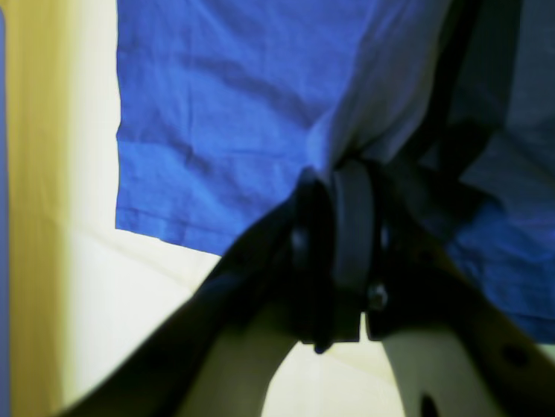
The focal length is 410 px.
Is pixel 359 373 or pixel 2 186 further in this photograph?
pixel 2 186

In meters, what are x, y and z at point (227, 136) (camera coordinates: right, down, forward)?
(-0.028, -0.042, 0.246)

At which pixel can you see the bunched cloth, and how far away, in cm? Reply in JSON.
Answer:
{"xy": [239, 68], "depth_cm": 23.6}

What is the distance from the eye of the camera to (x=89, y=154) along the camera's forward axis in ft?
1.195

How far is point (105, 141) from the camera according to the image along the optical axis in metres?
0.345

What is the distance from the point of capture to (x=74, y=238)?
396 millimetres

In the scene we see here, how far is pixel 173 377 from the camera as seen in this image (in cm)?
6.0

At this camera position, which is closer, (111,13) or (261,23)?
(261,23)

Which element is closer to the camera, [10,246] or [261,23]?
[261,23]

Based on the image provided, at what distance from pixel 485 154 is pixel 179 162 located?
19.1cm

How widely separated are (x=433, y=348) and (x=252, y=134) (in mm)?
181

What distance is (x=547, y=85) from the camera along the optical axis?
132 millimetres

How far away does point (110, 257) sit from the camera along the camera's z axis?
35.4cm

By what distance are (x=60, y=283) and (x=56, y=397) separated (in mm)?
128

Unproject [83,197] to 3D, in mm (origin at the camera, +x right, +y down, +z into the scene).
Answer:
(-165, -10, 378)

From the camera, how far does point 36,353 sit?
0.483m

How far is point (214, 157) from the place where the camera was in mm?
253

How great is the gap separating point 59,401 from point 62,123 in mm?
280
